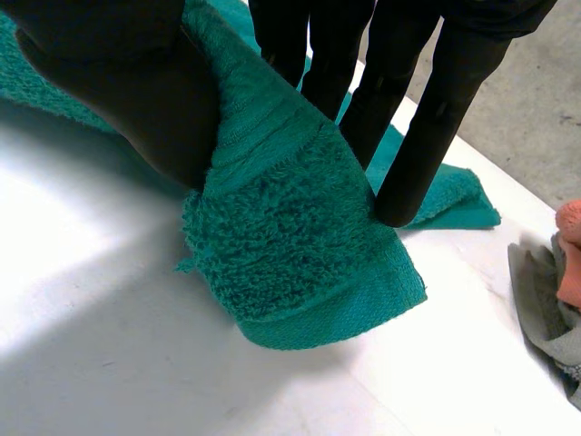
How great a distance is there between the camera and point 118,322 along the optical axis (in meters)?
0.12

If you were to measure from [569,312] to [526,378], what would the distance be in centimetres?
5.8

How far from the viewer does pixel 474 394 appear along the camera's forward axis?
18.2 cm

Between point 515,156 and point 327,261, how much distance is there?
0.57 metres

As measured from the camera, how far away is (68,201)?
14.8 cm

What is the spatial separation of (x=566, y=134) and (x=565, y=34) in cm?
13.7

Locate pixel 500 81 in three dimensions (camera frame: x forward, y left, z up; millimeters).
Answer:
(538, -324, 203)

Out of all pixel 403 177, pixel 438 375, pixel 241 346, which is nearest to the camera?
pixel 403 177

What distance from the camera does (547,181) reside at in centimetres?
55.1

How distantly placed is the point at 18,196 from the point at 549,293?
360mm

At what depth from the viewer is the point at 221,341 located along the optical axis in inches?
5.38

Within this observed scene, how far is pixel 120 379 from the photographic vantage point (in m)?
0.11

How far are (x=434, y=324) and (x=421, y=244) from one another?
0.235ft

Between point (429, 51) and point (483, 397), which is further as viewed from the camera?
point (429, 51)

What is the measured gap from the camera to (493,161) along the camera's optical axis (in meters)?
0.58

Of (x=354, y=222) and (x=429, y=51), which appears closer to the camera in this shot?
(x=354, y=222)

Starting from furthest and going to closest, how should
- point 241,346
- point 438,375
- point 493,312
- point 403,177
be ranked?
point 493,312 → point 438,375 → point 241,346 → point 403,177

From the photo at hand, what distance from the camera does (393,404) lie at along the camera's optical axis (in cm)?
15.4

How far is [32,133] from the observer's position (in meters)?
0.16

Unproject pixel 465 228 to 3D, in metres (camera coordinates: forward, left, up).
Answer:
(0.319, -0.159, -0.012)

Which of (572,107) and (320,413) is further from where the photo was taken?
(572,107)

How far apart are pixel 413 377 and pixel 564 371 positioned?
0.14 m

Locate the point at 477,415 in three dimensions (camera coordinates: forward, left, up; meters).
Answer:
(0.173, -0.093, -0.098)
